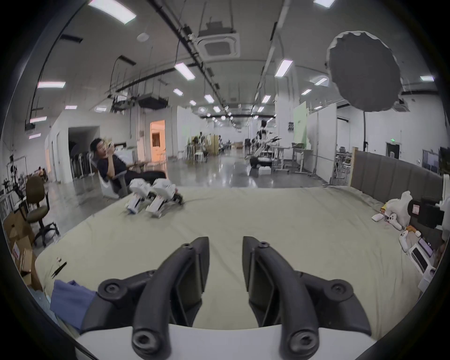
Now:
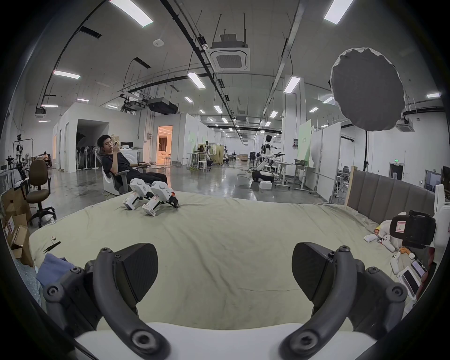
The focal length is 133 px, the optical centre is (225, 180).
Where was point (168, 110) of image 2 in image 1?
[158, 105]
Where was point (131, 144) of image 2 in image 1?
[124, 144]
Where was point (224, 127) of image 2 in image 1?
[216, 116]
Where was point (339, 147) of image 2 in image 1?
[336, 128]
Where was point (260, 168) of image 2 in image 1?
[258, 154]
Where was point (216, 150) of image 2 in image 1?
[211, 140]
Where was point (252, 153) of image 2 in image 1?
[246, 140]
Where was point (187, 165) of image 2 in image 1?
[183, 159]
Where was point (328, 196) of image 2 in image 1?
[328, 177]
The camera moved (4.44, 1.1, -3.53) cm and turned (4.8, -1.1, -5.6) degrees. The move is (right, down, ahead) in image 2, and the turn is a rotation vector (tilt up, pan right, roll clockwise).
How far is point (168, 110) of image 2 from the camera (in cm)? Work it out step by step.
Match in image 1: (158, 105)
Lens distortion: too large to triangulate
Depth ~ 618.6 cm
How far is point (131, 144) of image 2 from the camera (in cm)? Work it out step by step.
Match in image 1: (124, 144)
Lens distortion: too large to triangulate
Depth ~ 580.0 cm
